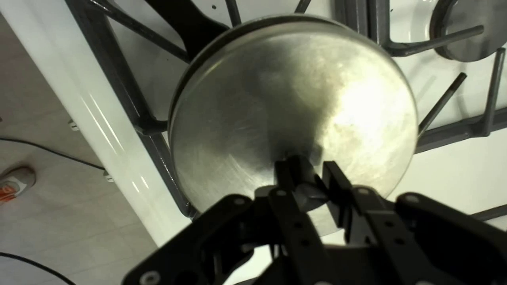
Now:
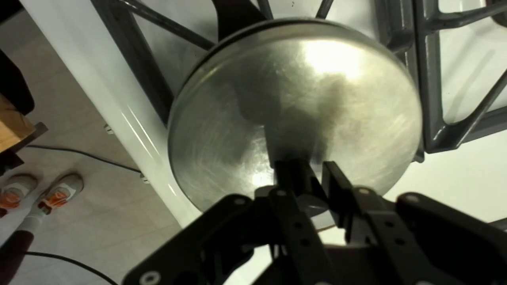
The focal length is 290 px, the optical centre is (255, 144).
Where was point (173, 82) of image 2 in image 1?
[143, 83]
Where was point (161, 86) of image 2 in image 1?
[131, 87]
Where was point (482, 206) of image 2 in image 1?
hidden
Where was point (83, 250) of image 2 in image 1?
[32, 249]
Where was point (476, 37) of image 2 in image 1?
[421, 64]
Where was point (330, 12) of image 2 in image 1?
hidden
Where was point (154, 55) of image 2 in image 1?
[125, 57]
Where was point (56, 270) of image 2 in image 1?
out of view
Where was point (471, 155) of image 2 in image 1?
[413, 167]
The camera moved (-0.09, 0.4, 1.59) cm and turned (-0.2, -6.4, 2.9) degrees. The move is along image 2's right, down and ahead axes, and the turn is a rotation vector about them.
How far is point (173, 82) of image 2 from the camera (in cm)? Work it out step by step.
In image 1: (143, 83)
Lens distortion: small
With the camera's turn undone = (143, 83) rotated by (0.2, 6.4, -2.9) degrees = (176, 89)
Disparity in y = 89 − 82 = 7 px, too small to triangulate
Estimated depth ≈ 26.2 cm
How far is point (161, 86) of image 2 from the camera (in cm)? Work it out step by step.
In image 1: (131, 87)
Lens distortion: small
With the camera's turn undone = (131, 87) rotated by (0.2, 6.4, -2.9) degrees = (165, 94)
Disparity in y = 94 − 86 = 8 px, too small to triangulate
Estimated depth ≈ 25.1 cm
